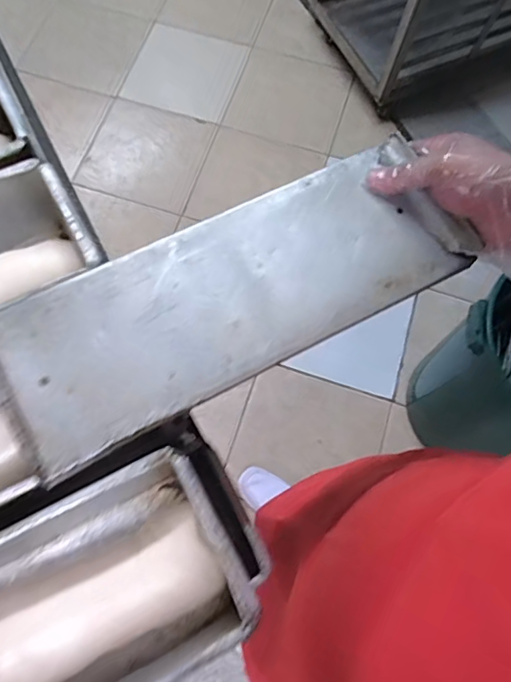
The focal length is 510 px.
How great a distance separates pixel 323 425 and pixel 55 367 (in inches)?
48.29

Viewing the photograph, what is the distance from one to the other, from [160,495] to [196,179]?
1.555m

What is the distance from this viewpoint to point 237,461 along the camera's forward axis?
1425 millimetres

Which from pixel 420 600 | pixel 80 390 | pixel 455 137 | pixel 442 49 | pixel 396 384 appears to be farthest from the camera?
pixel 442 49

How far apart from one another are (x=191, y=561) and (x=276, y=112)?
2.080m

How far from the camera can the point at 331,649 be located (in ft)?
1.143

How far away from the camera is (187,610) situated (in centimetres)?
37.5

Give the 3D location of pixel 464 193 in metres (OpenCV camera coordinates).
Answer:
(0.157, -0.112, 0.401)

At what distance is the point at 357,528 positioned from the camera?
41.1 centimetres

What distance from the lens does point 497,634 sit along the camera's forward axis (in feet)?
0.636

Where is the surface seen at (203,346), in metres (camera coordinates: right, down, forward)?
(-0.039, 0.004, 0.374)

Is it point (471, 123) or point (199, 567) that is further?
point (471, 123)

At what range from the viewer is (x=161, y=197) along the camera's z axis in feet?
5.841

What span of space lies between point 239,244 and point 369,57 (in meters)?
1.901

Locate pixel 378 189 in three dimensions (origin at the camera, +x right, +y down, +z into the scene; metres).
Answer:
(0.102, -0.127, 0.442)

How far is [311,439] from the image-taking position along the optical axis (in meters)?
1.498

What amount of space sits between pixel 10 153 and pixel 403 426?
132.7cm

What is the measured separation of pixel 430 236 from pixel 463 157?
0.207ft

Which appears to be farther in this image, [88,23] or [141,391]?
[88,23]

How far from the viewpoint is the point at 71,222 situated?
16.62 inches

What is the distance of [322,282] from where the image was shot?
1.332 feet

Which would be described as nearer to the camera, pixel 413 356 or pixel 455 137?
pixel 455 137

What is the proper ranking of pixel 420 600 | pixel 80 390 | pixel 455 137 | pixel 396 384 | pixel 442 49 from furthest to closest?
pixel 442 49, pixel 396 384, pixel 455 137, pixel 80 390, pixel 420 600
